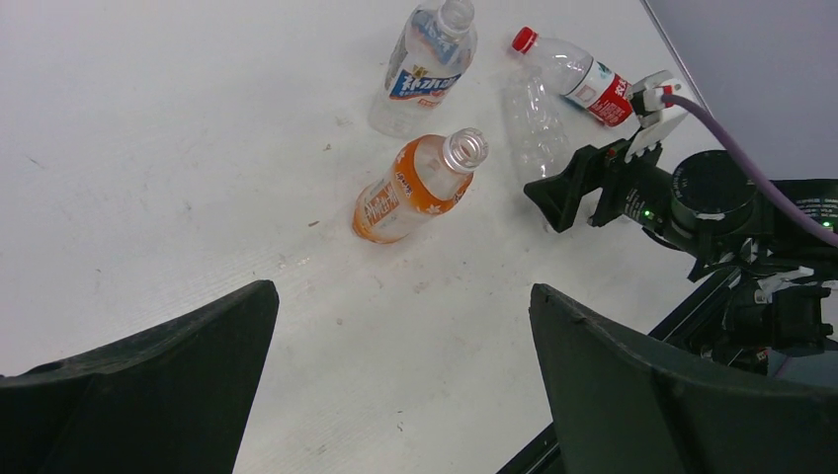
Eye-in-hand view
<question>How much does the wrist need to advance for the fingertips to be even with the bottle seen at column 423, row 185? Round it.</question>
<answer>0.16 meters</answer>
